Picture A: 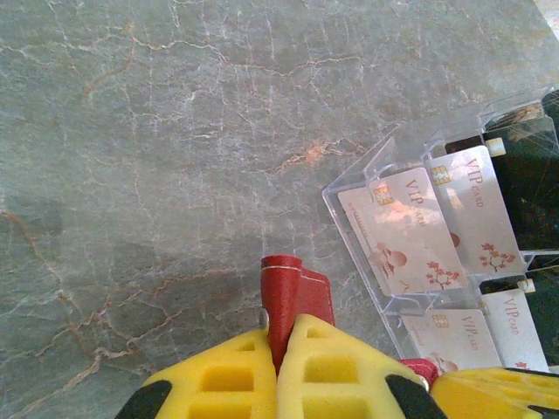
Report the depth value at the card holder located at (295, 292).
Roughly 87 millimetres from the viewpoint.
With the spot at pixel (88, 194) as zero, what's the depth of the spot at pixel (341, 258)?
That's about 86 millimetres.
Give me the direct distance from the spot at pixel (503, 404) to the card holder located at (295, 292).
My estimate is 99 millimetres.
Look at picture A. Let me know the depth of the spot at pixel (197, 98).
It's about 168 millimetres away.
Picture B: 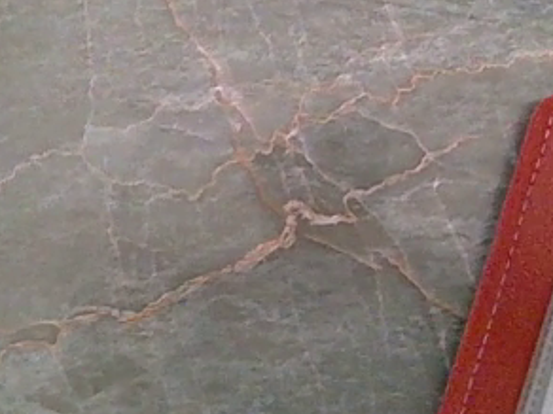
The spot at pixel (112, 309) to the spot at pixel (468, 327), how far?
Around 71 millimetres, point to point.
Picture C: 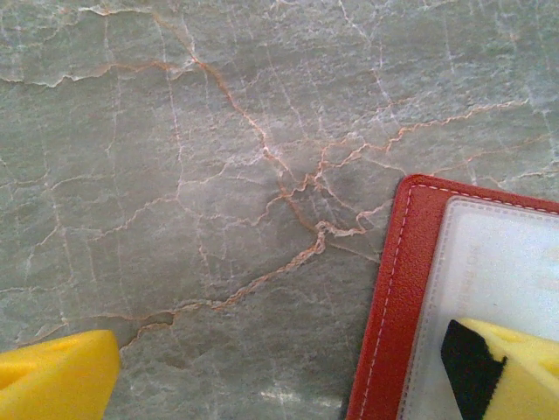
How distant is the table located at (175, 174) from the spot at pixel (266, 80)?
approx 40 millimetres
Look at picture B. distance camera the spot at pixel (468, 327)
About 148 millimetres.
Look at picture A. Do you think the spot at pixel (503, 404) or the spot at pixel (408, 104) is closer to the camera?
That would be the spot at pixel (503, 404).
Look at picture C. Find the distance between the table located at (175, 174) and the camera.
That's 107 millimetres.
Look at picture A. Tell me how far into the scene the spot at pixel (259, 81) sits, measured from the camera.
190 millimetres or so.
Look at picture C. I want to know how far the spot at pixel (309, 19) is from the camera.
That's 102 millimetres.
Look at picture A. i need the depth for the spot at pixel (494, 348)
Around 231 millimetres.
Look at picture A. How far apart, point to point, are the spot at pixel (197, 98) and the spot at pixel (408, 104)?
Estimated: 185 millimetres.
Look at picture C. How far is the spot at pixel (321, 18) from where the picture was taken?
I'd say 102 millimetres.
